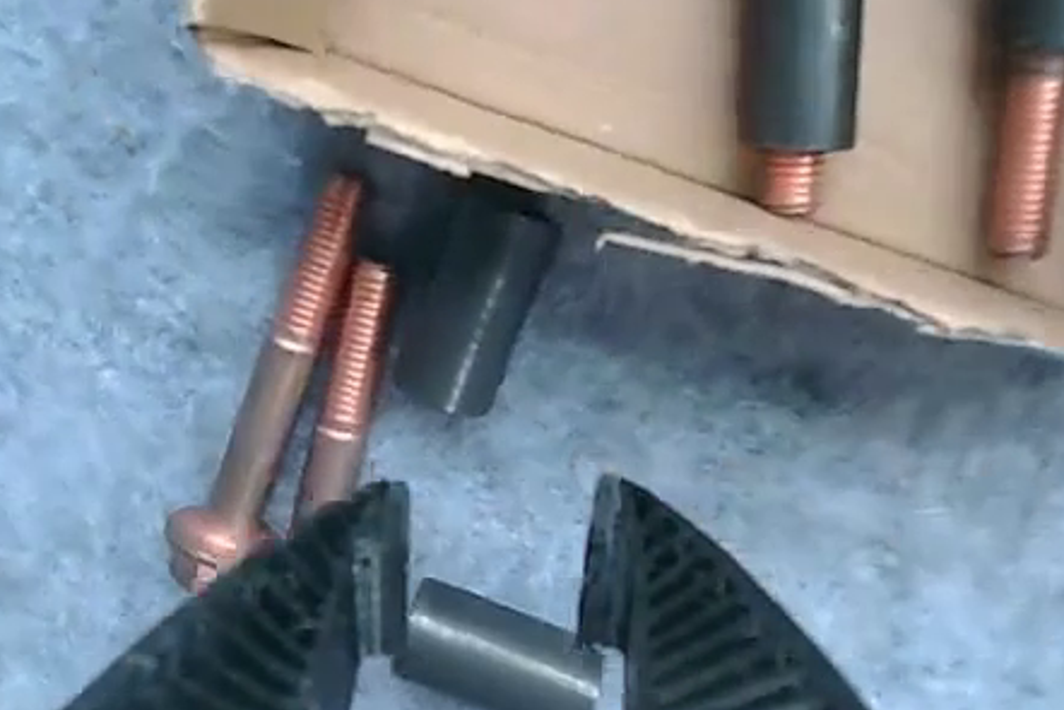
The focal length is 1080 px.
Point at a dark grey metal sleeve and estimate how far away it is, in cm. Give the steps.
Pixel: (506, 663)
Edges: (482, 707), (520, 613)
Span in pixels = sqrt((520 - 482)**2 + (707 - 613)**2) = 101 px
Real span ~ 1.7 cm
Distance = focal length * real span / span in pixels = 1080 * 1.7 / 101 = 18.2 cm
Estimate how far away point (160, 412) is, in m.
0.19
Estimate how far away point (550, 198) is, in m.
0.18
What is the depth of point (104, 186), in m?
0.19
